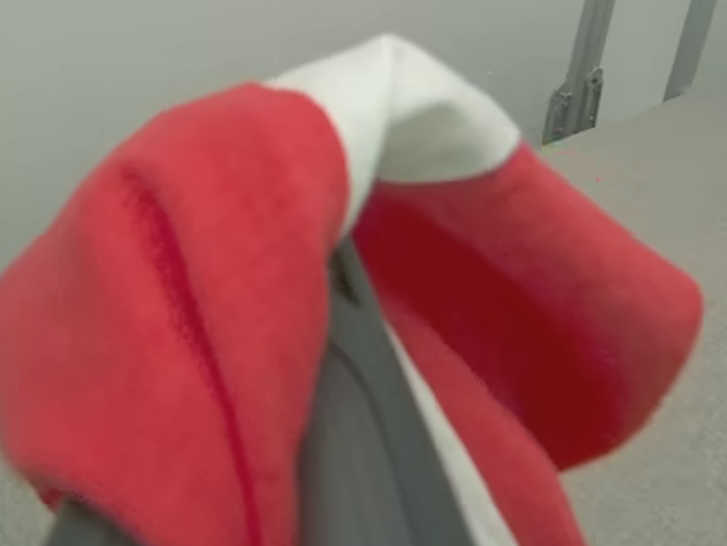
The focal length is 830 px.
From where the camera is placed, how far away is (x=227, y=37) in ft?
2.38

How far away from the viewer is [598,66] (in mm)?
1206

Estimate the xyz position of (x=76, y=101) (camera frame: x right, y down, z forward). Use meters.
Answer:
(-0.239, -0.140, 0.650)

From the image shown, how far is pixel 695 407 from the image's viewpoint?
0.43 metres

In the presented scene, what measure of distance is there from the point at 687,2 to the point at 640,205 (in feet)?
1.93

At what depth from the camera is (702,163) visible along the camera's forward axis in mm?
670

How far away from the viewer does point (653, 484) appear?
1.289ft

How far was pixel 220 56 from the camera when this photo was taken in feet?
2.40

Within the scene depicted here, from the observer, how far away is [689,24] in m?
1.06

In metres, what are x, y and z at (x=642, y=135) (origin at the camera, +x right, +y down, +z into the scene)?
(0.229, -0.115, 0.699)

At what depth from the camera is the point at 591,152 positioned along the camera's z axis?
0.67 meters

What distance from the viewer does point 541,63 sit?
111.8 cm

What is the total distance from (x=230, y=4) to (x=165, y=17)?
0.07 meters

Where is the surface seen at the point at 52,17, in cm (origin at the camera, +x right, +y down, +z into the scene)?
(-24.1, -19.6, 59.5)
